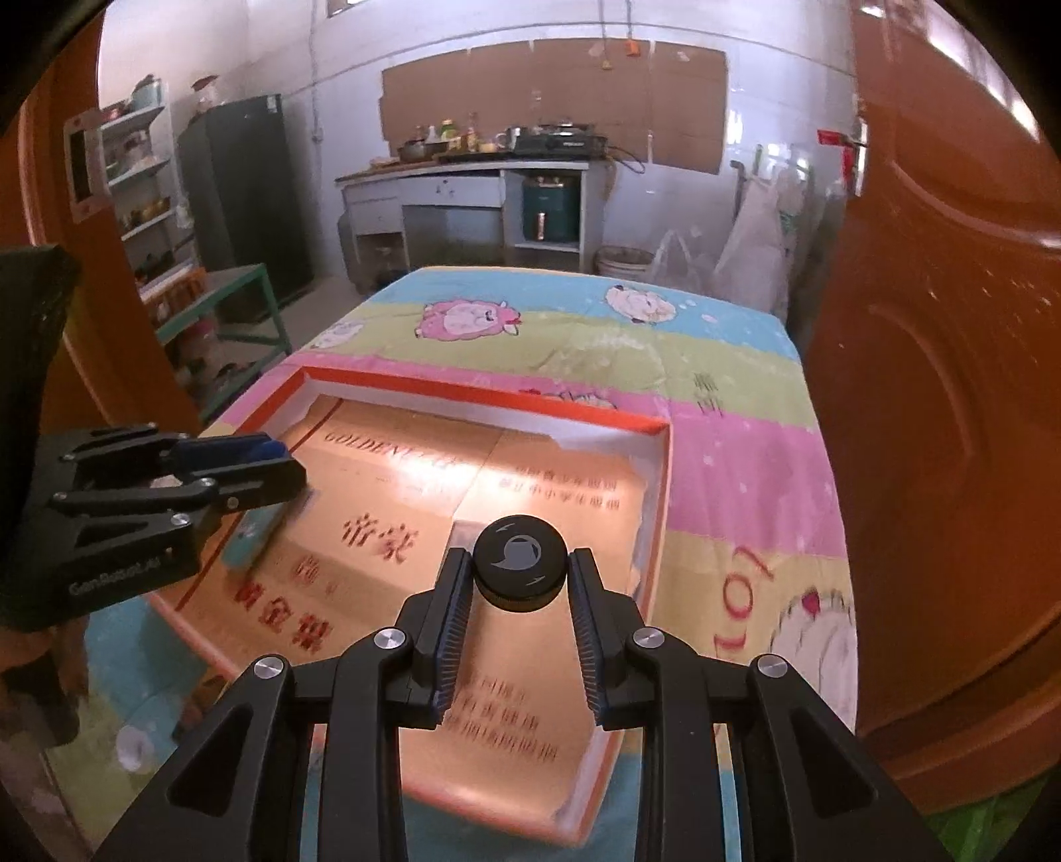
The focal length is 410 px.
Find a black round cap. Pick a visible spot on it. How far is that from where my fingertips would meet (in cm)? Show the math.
Where the fingertips would meet: at (526, 566), depth: about 12.9 cm
Black round cap: at (521, 555), depth: about 12.1 cm
Ahead = object depth - fingertip depth = 12.1 - 12.9 = -0.8 cm
Right of the fingertips: about -0.2 cm
Down from the fingertips: about -0.6 cm
Distance = sqrt(ahead^2 + right^2 + down^2) = sqrt((-0.8)^2 + (-0.2)^2 + (-0.6)^2) = 1.0 cm
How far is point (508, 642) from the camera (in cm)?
17.9
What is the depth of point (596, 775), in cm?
12.2
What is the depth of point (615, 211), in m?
1.631
